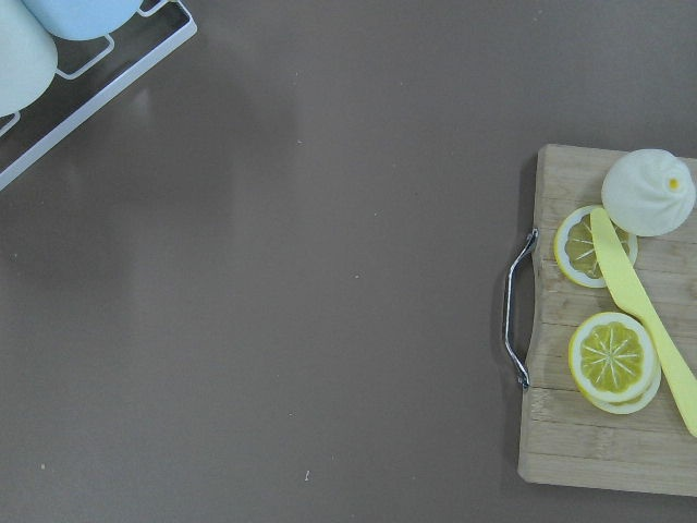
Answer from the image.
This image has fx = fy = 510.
what is distance of the surface at column 110, row 145 to the camera Answer: About 37.5cm from the camera.
If you measured straight from the surface at column 373, row 254 to the surface at column 300, row 418 with a ruler, what would you get? Answer: They're about 12.8cm apart.
does the surface at column 643, row 258 sit further than 60cm away from the lens
Yes or no? Answer: no
Is the surface at column 132, row 40 more distant from the camera than 20cm? Yes or no? Answer: yes
Is the camera more than 10cm away from the surface at column 239, row 440? Yes or no? Answer: yes
camera to the surface at column 373, row 254 distance pls Answer: Close to 37.0cm.
Tell me the distance from the camera to the surface at column 443, row 169. Answer: Close to 37.8cm.
Depth reading at the surface at column 300, row 418? Answer: 35.7cm, roughly.
